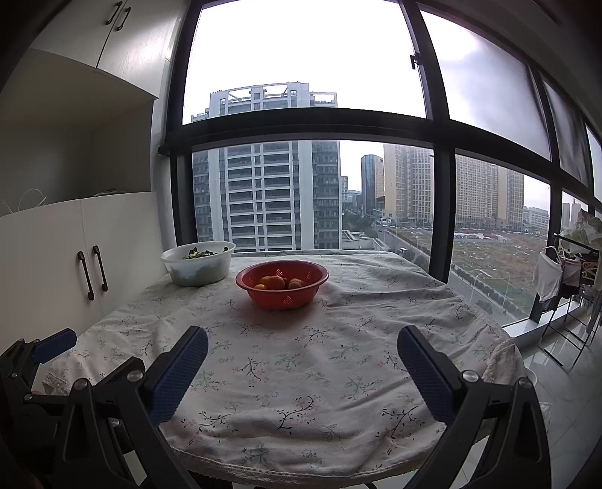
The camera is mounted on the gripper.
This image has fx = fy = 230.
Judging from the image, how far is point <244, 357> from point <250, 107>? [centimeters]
Approximately 99.5 cm.
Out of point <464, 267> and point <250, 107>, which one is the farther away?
Point <464, 267>.
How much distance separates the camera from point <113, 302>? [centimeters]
Approximately 50.6 cm.
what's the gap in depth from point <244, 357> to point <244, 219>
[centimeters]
Approximately 69.9 cm.
